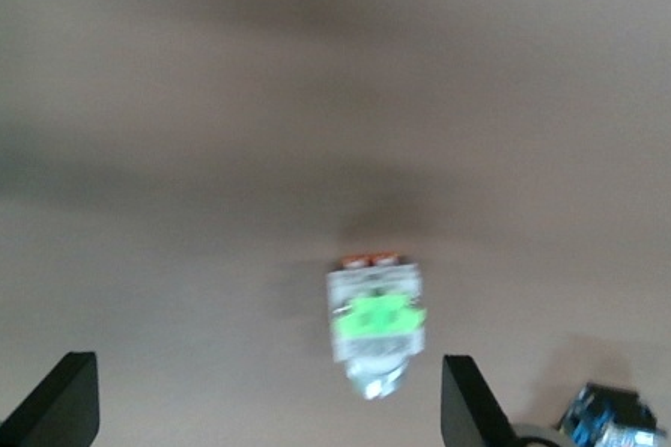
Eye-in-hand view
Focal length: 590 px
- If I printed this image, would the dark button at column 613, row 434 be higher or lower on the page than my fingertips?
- lower
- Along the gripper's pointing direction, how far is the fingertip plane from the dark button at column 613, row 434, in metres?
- ~0.124 metres
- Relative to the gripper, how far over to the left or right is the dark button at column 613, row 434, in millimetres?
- right by 166 millimetres
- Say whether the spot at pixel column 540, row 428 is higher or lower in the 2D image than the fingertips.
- lower
